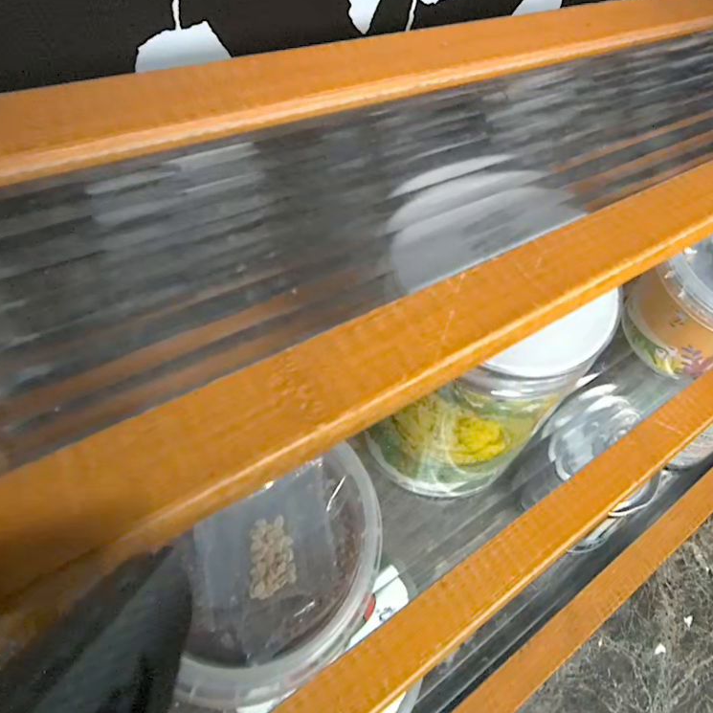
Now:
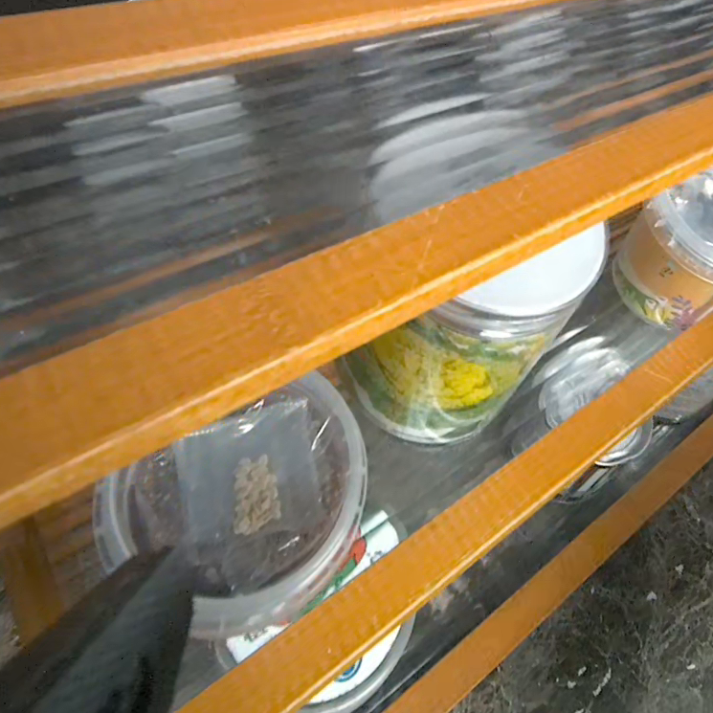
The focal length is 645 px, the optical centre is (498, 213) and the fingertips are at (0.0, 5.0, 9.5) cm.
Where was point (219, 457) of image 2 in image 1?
[235, 517]
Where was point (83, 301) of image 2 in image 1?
[113, 376]
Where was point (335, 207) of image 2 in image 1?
[356, 275]
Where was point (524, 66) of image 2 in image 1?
[538, 126]
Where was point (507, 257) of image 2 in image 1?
[527, 326]
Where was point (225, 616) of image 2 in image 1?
[240, 686]
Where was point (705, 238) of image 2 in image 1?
out of view
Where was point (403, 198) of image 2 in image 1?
[423, 265]
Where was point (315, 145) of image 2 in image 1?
[335, 212]
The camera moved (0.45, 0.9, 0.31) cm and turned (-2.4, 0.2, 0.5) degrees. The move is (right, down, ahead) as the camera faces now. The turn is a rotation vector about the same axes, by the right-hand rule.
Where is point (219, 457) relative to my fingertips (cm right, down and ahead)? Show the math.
Match in image 1: (235, 517)
Lens distortion: small, but non-square pixels can throw off triangulation
Estimated depth ~ 18.2 cm
Right of the camera ~ -7.9 cm
Down from the camera ~ 6.4 cm
Offset = (right, down, depth) - fingertips = (-7.9, 6.4, 18.2) - (0.0, 5.0, 9.5) = (-7.9, 1.4, 8.7) cm
Between the fingers? no
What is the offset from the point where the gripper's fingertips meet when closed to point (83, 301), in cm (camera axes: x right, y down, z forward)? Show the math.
Match in image 1: (113, 376)
Lens distortion: small, but non-square pixels can throw off triangulation
Estimated depth ~ 12.0 cm
Right of the camera = (x - centre x) * depth / focal length = (83 - 498) * 12.0 / 645 = -7.7 cm
Down from the camera = (y - centre y) * depth / focal length = (301 - 213) * 12.0 / 645 = 1.6 cm
Offset = (right, down, depth) - fingertips = (-7.7, 1.6, 12.0) - (0.0, 5.0, 9.5) = (-7.7, -3.4, 2.5) cm
Between the fingers? no
